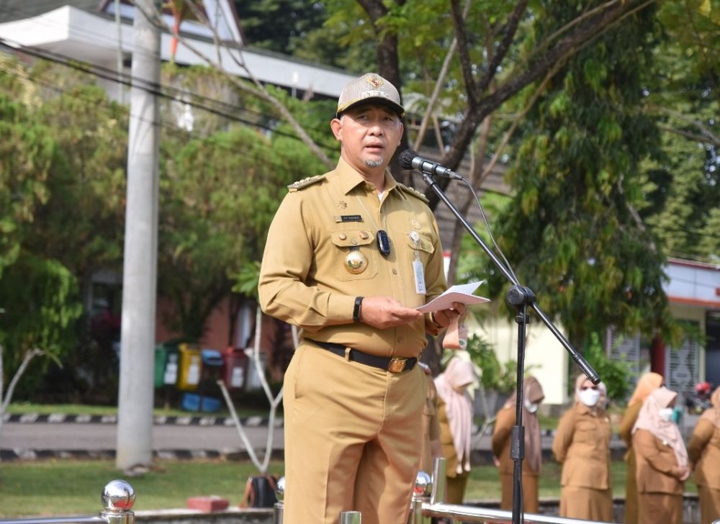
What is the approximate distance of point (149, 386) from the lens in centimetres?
1367

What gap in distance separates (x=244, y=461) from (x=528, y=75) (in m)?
7.74

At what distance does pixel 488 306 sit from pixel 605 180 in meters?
5.58

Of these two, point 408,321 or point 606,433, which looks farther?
point 606,433

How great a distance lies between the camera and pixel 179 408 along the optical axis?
77.8 feet

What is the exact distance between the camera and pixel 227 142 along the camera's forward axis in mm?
22141

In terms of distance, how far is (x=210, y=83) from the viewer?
22.9 metres

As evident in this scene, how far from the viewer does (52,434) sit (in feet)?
57.8

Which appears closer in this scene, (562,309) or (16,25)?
(562,309)

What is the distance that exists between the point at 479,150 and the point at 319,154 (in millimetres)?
1700

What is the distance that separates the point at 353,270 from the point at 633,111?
446 inches

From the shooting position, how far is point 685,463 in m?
10.6

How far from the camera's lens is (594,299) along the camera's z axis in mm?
14469

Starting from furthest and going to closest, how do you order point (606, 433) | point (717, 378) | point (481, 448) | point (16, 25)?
point (717, 378), point (16, 25), point (481, 448), point (606, 433)

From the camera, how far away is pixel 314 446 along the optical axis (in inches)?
153

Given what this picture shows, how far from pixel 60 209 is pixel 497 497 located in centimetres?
1133

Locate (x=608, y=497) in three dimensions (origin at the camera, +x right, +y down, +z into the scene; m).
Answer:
(2.26, 2.15, 10.65)

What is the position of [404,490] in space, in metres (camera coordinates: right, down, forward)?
(0.15, 0.78, 3.98)

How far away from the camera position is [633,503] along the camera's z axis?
1191cm

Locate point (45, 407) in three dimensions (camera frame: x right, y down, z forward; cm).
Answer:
(-591, 273, 2198)

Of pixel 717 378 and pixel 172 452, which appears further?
pixel 717 378

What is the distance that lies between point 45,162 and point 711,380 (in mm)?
21383

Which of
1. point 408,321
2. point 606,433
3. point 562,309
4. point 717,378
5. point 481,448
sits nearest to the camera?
point 408,321
